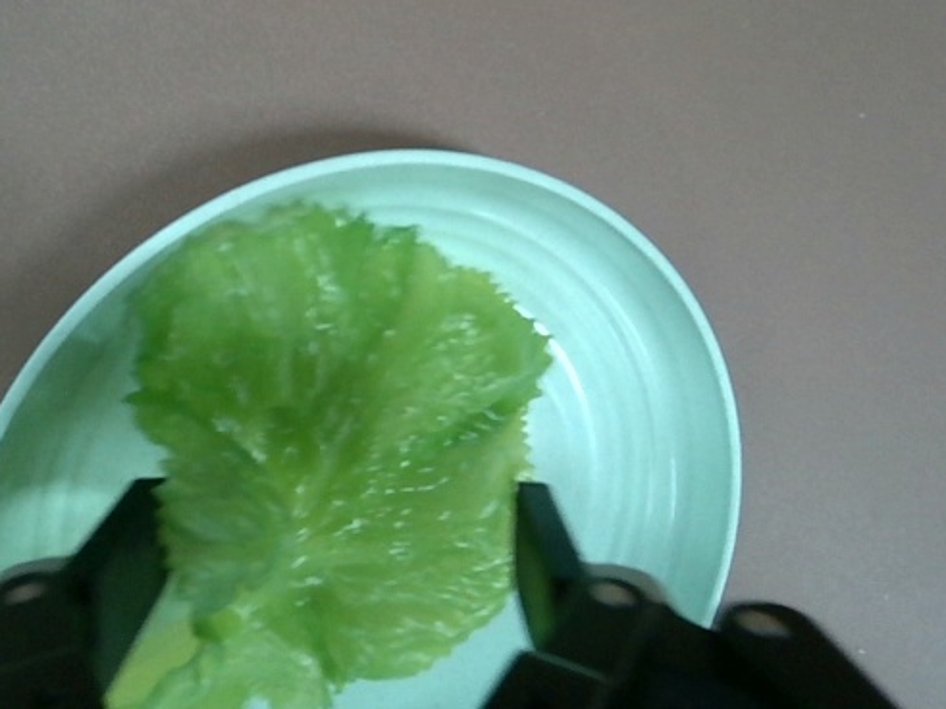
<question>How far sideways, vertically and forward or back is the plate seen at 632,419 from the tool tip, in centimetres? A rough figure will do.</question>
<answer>The displacement from the fingertips to the plate seen at 632,419 in the end-effector frame is 8 cm right, 1 cm up and 5 cm forward.</answer>
